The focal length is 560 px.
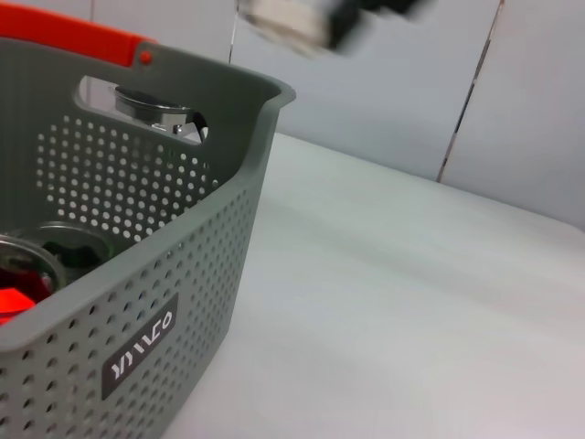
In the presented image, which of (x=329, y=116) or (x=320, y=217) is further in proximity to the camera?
(x=329, y=116)

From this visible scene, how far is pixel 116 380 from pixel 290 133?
71.4 centimetres

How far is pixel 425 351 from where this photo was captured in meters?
0.460

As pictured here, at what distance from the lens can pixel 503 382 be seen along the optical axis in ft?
1.465

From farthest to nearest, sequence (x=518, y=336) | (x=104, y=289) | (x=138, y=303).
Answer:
(x=518, y=336), (x=138, y=303), (x=104, y=289)

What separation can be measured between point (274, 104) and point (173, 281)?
4.53 inches

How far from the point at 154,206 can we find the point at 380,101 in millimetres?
503

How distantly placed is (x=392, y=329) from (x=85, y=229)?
0.264 m

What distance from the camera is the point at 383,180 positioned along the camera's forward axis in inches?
31.67

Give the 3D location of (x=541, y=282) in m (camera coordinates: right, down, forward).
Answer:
(0.280, 0.065, 0.619)

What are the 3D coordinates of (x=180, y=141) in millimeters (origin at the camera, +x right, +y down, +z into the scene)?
(-78, -61, 413)

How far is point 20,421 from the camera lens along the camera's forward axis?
0.183 meters

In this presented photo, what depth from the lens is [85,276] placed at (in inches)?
7.51

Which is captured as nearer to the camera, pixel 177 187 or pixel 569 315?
pixel 177 187

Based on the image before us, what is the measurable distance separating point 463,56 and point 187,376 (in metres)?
0.633

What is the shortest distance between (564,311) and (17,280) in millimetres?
505

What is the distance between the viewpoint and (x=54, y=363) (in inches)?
7.48

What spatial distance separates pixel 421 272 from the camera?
581 mm

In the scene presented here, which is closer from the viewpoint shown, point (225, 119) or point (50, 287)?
point (50, 287)

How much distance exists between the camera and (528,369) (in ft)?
1.539

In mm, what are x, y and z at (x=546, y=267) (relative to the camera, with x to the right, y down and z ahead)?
(302, 51, 655)

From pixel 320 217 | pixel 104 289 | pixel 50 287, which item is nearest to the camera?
pixel 104 289

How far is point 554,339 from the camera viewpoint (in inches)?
20.44
